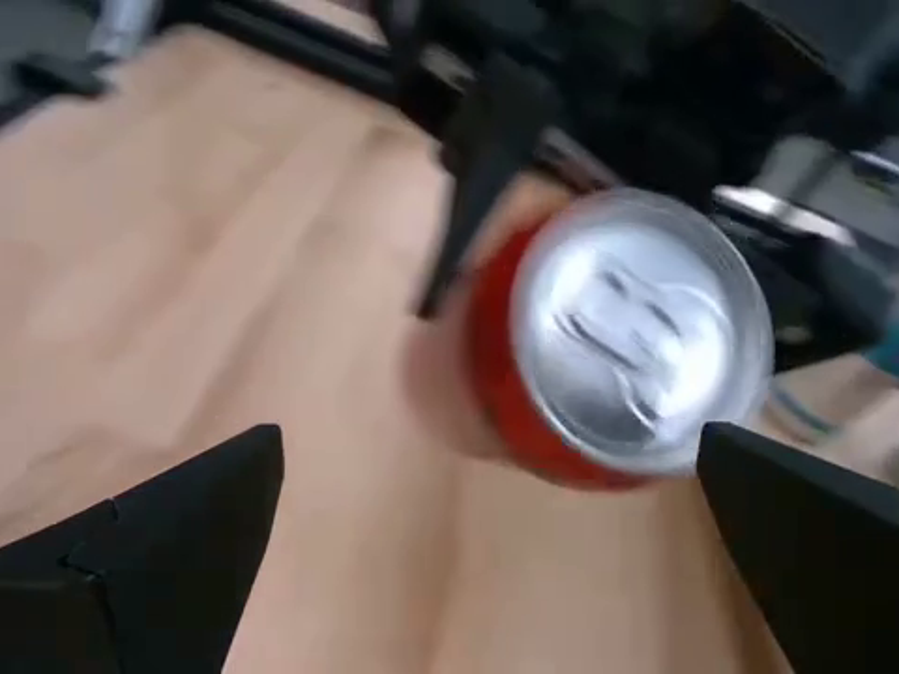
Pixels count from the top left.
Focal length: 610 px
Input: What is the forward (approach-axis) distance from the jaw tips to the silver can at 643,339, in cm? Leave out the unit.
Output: 2.0
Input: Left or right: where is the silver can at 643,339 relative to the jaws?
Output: right
